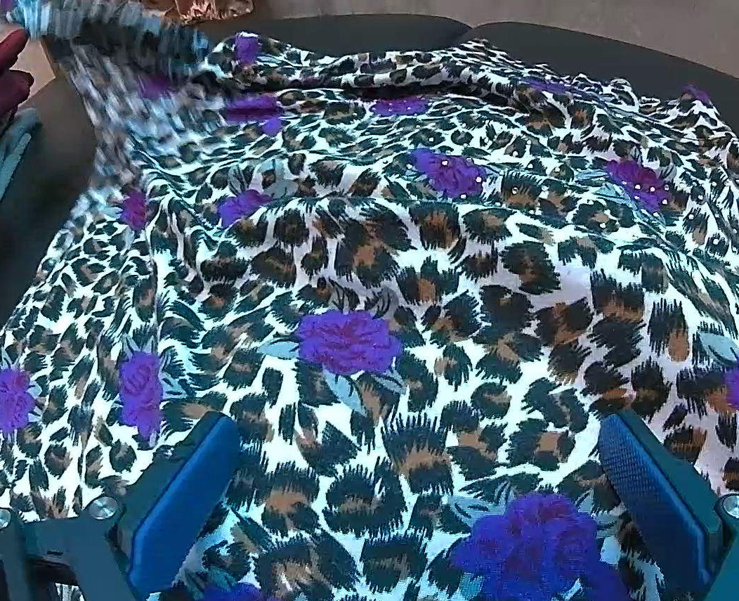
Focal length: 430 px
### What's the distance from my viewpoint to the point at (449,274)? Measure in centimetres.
That's 13.3 cm.

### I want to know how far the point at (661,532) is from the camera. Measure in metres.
0.065 m, roughly.

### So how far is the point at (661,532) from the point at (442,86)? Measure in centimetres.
It's about 23.4 cm.

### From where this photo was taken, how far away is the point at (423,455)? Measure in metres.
Close to 0.112 m.

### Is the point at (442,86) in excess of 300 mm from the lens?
no

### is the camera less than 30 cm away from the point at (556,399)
yes

